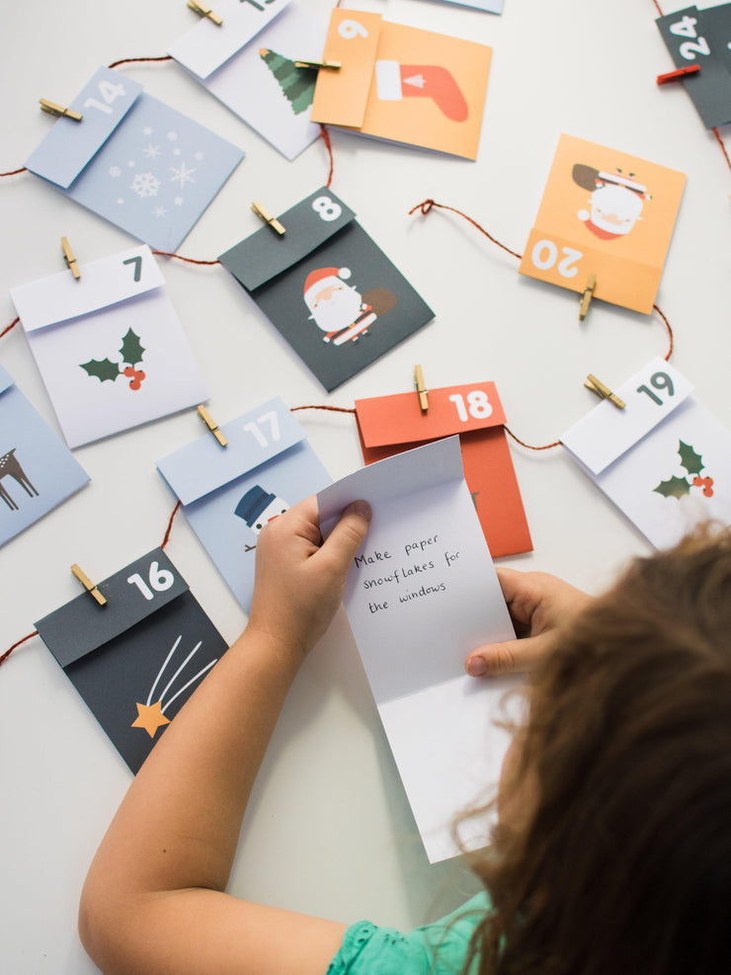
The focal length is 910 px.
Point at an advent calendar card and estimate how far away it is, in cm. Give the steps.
Position in the image: (427, 629)
Edges: (403, 454), (453, 854)
Size in the image = sqrt((453 - 403)^2 + (854 - 454)^2) = 403 px
Actual size ≈ 24.2 cm
Depth = focal length * actual size / size in the image = 910 * 24.2 / 403 = 54.6 cm
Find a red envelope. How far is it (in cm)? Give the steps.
Position in the image: (474, 442)
Edges: (375, 396), (531, 542)
Size in the image = sqrt((531 - 375)^2 + (542 - 396)^2) = 214 px
Actual size ≈ 13.8 cm
Depth = focal length * actual size / size in the image = 910 * 13.8 / 214 = 58.7 cm
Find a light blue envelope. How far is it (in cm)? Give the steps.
Position in the image: (134, 161)
Edges: (55, 125), (213, 195)
Size in the image = sqrt((213 - 55)^2 + (195 - 125)^2) = 173 px
Actual size ≈ 11.3 cm
Depth = focal length * actual size / size in the image = 910 * 11.3 / 173 = 59.4 cm
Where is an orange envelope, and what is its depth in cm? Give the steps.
Position in the image: (605, 224)
Edges: (601, 297), (609, 149)
Size in the image = sqrt((609 - 601)^2 + (297 - 149)^2) = 148 px
Actual size ≈ 10.2 cm
Depth = focal length * actual size / size in the image = 910 * 10.2 / 148 = 62.7 cm
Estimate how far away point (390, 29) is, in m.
0.627
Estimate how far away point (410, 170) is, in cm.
62.0
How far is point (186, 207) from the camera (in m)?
0.595
